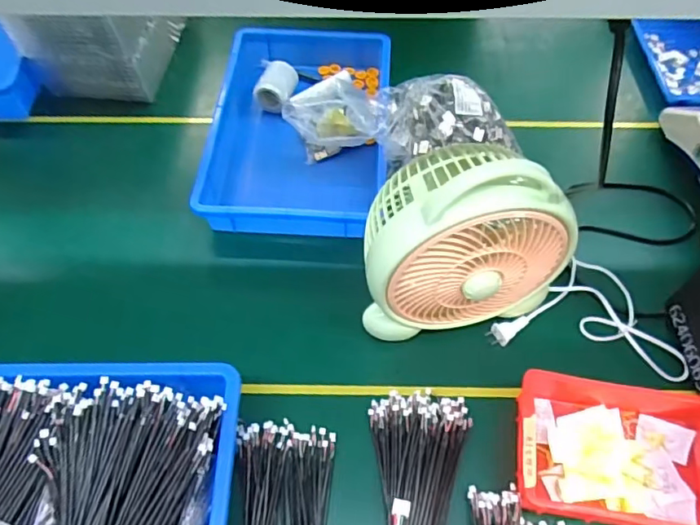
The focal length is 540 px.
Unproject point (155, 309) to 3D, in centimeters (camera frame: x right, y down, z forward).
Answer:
(-26.8, 6.4, 73.7)

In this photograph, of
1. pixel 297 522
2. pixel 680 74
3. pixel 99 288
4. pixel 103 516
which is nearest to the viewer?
pixel 103 516

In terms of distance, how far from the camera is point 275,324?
757mm

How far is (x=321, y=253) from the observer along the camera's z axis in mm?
756

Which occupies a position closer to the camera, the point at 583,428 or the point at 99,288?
the point at 583,428

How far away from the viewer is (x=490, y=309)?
0.611m

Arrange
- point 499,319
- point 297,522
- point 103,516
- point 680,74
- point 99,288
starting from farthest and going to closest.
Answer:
point 680,74
point 99,288
point 499,319
point 297,522
point 103,516

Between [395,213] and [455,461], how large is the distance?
10.25 inches

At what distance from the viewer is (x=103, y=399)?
0.478 meters

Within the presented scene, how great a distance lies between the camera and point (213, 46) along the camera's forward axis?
3.446ft

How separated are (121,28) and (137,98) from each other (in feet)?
0.367

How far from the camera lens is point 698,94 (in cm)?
82.9

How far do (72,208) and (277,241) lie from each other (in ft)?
0.965

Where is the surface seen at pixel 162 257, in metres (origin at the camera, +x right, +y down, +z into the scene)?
(-0.250, -0.007, 0.713)

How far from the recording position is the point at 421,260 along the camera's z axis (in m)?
0.495

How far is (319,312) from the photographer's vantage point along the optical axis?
0.772 metres

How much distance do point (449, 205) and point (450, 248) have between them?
48mm

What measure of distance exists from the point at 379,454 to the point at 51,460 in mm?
303

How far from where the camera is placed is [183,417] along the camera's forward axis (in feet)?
1.580

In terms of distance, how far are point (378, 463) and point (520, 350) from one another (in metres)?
0.218

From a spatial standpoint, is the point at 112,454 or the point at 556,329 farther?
the point at 556,329

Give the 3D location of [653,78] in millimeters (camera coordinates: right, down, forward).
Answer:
(490, -296, 863)
